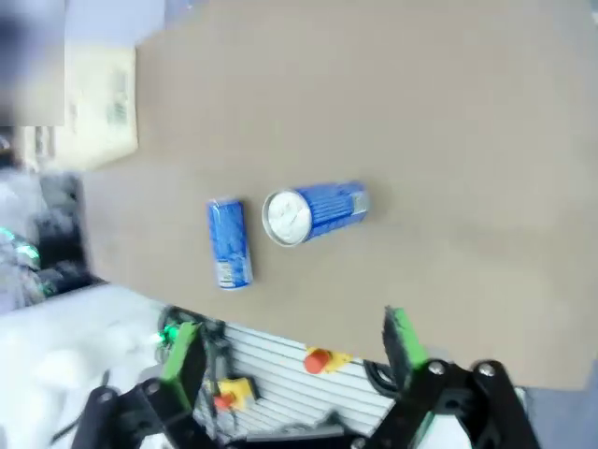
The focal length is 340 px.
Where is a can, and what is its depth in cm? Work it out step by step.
Location: (229, 243)
Edge pixels: (223, 201), (235, 288)
Size in pixels = sqrt((235 - 223)^2 + (288 - 201)^2) = 88 px
Actual size: about 12.8 cm
Distance from the camera = focal length * actual size / size in pixels = 340 * 12.8 / 88 = 49.5 cm
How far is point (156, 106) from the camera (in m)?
0.608
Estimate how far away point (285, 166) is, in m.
0.458
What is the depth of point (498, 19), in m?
0.268
